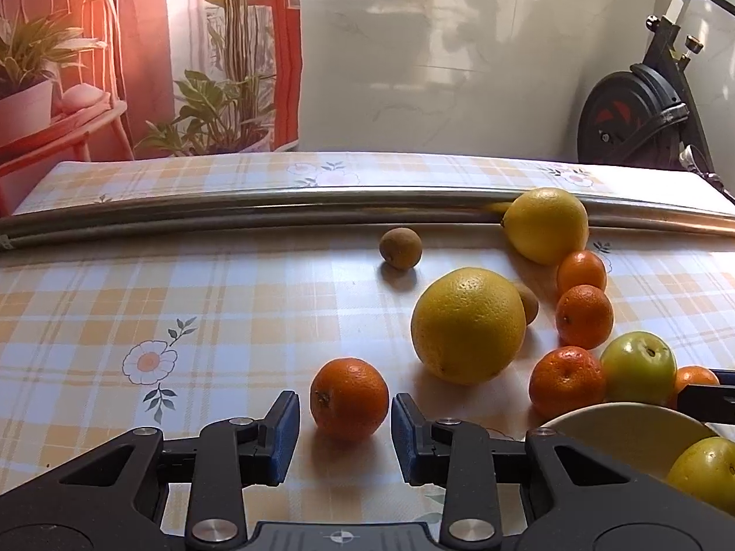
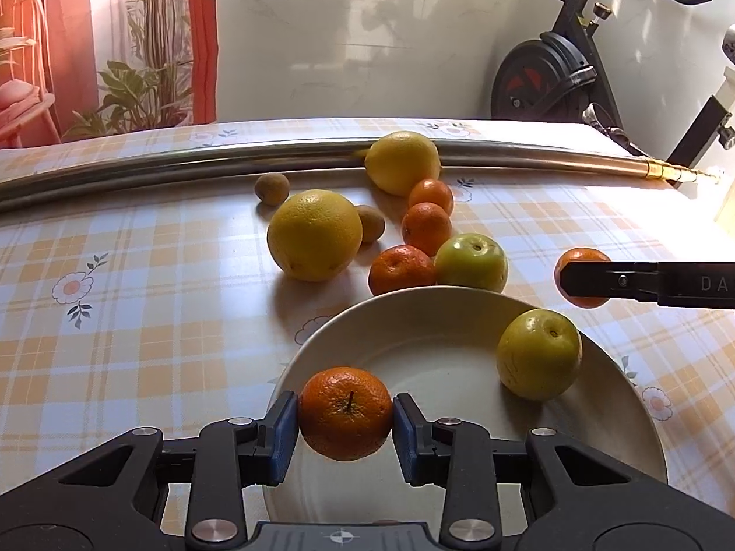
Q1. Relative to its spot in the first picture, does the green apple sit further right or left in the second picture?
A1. left

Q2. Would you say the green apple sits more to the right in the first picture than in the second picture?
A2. yes

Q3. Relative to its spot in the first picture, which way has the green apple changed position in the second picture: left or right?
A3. left

